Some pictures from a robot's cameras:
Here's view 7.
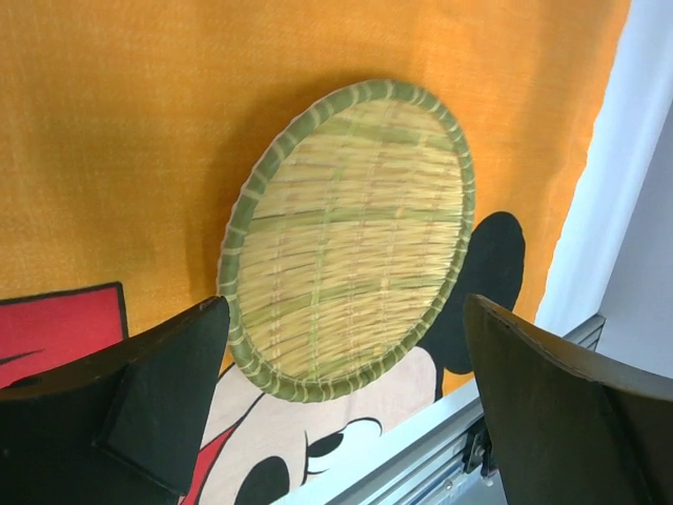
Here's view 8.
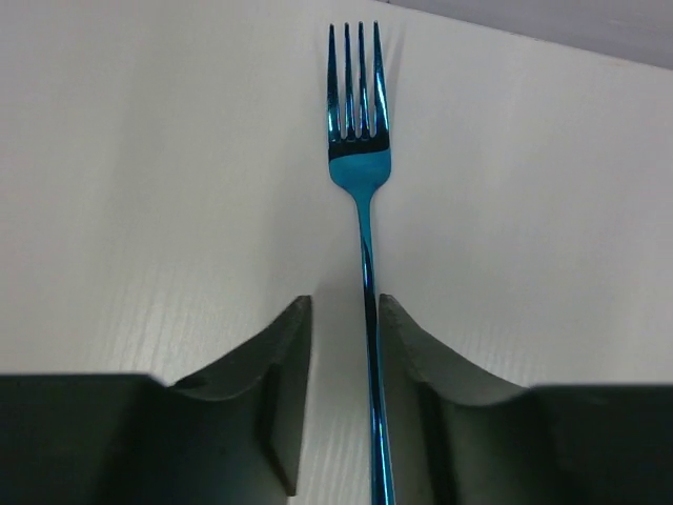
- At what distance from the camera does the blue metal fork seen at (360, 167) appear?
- 15.6 cm
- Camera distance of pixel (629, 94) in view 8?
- 16.0 cm
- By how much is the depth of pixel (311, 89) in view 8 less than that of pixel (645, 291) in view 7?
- 49.3 cm
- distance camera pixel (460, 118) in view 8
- 16.1 cm
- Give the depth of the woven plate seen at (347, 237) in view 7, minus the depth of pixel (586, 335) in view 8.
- 6.9 cm
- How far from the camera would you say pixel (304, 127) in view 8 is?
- 16.1 cm
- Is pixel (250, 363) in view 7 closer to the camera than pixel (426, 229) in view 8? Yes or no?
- No
